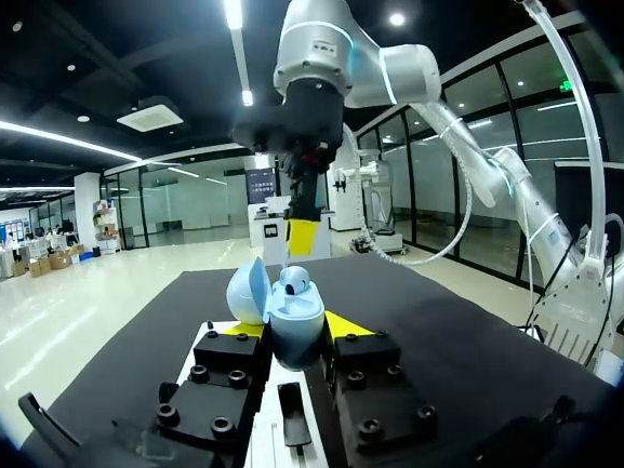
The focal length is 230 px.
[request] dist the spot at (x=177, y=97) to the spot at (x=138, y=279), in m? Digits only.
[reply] 2.66
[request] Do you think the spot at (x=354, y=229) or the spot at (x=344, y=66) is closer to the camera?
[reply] spot at (x=344, y=66)
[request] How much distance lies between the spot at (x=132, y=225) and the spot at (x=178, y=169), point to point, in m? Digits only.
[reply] 1.88
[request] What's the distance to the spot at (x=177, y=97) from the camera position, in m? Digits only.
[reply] 2.46
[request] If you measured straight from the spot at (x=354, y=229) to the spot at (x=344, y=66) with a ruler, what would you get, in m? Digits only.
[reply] 4.49
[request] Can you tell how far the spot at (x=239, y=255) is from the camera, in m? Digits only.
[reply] 3.52
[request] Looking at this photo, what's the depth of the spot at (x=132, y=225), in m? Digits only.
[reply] 4.35
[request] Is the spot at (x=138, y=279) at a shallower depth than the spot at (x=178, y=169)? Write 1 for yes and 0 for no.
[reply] 1
